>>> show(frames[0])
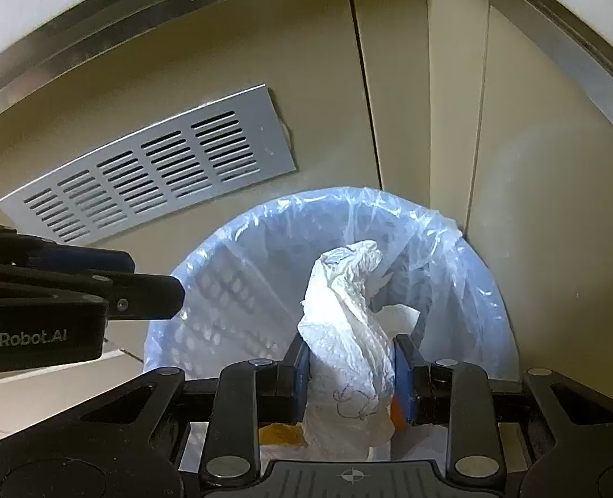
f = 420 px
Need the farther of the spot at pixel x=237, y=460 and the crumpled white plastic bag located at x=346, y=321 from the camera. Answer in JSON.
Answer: {"value": "crumpled white plastic bag located at x=346, y=321"}
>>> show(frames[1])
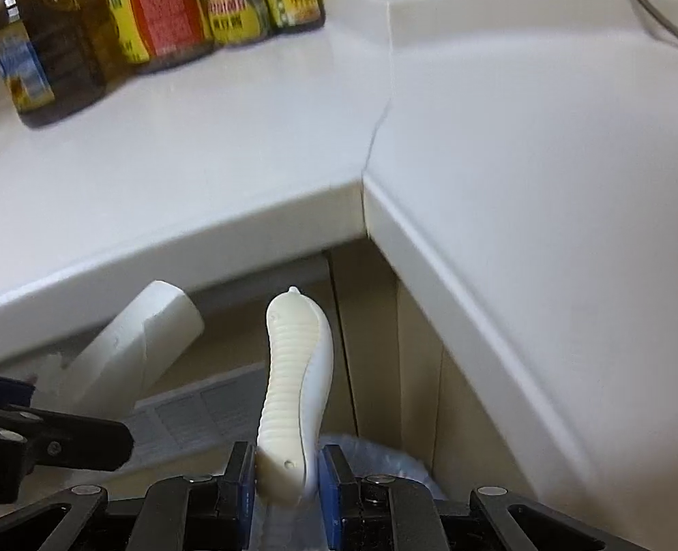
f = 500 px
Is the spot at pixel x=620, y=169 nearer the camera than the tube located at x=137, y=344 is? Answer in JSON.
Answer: {"value": false}
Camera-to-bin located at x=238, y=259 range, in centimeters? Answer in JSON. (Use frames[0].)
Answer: {"value_cm": 32.7}
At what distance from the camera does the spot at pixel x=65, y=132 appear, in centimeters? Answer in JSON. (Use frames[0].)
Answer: {"value_cm": 23.2}
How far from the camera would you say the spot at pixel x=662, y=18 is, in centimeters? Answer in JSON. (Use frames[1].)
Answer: {"value_cm": 45.8}
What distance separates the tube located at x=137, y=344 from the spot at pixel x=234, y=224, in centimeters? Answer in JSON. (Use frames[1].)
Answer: {"value_cm": 10.5}
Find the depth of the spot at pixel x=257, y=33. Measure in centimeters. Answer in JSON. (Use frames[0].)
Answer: {"value_cm": 21.1}
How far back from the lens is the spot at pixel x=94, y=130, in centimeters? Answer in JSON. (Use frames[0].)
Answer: {"value_cm": 23.8}
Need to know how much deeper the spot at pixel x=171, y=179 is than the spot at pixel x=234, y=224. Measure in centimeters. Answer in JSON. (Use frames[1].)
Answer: {"value_cm": 4.3}
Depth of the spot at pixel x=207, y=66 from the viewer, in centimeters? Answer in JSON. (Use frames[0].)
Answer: {"value_cm": 22.2}
